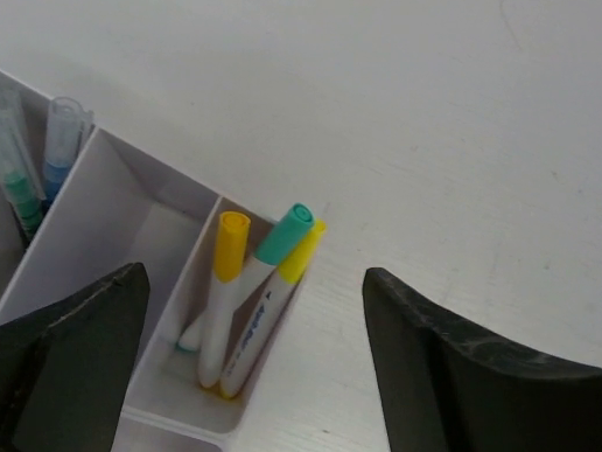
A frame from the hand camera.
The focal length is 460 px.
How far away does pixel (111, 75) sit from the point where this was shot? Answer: Approx. 28.5 centimeters.
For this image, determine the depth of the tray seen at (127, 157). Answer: Approx. 18.9 centimeters.
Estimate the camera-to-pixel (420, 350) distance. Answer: Approx. 9.8 centimeters.
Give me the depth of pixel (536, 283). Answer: Approx. 29.3 centimeters.
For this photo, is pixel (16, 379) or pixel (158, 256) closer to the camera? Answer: Pixel (16, 379).
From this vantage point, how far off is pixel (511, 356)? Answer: Approx. 7.8 centimeters.
